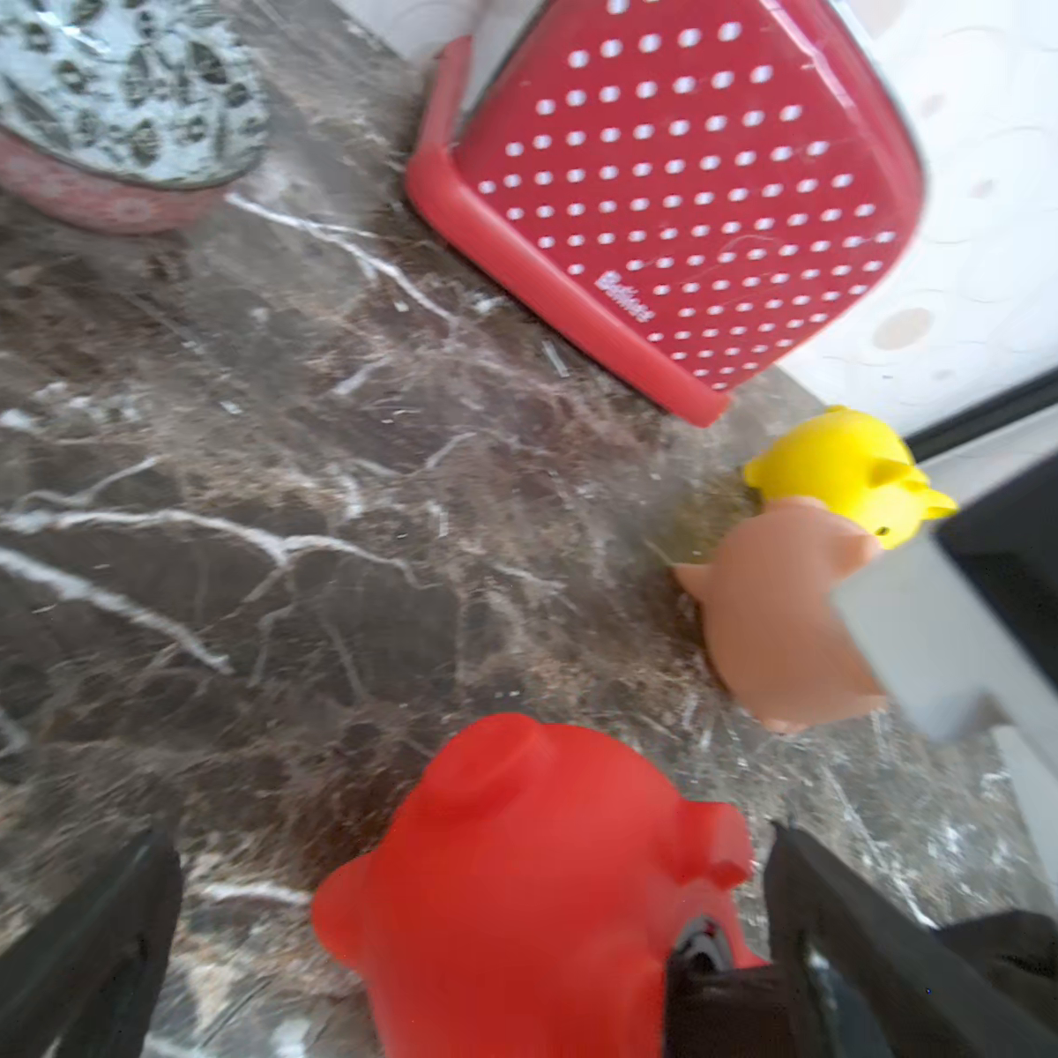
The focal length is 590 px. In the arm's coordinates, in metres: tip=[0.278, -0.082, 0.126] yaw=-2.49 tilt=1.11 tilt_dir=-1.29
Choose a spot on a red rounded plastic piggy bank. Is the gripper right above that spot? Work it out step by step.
Red rounded plastic piggy bank: at (544, 868)
Spot straight below the gripper: (237, 876)
Offset right in the image ≈ 0.042 m
Offset up in the image ≈ 0.001 m
Image right, in the arm's axes = (cos(yaw), sin(yaw)) = (cos(-2.49), sin(-2.49)) = (-0.795, -0.606)
Image up, in the arm's axes = (-sin(yaw), cos(yaw)) = (0.606, -0.795)
Move = offset right * image right + offset up * image up = 0.042 * (-0.795, -0.606) + 0.001 * (0.606, -0.795) = (-0.033, -0.026) m
Target = tip + move = (0.278, -0.082) + (-0.033, -0.026) = (0.245, -0.108) m
Length of the move = sqrt((-0.033)^2 + (-0.026)^2) = 0.042 m
Lined up (within 0.02 m)? 0.042 >= 0.02, so no
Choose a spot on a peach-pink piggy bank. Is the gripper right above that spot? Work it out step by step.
Peach-pink piggy bank: at (791, 666)
Spot straight below the gripper: (237, 876)
Offset right in the image ≈ 0.253 m
Offset up in the image ≈ 0.090 m
Image right, in the arm's axes = (cos(yaw), sin(yaw)) = (cos(-2.49), sin(-2.49)) = (-0.795, -0.606)
Image up, in the arm's axes = (-sin(yaw), cos(yaw)) = (0.606, -0.795)
Move = offset right * image right + offset up * image up = 0.253 * (-0.795, -0.606) + 0.090 * (0.606, -0.795) = (-0.147, -0.225) m
Target = tip + move = (0.278, -0.082) + (-0.147, -0.225) = (0.131, -0.307) m
Length of the move = sqrt((-0.147)^2 + (-0.225)^2) = 0.269 m
Lined up (within 0.02 m)? 0.269 >= 0.02, so no
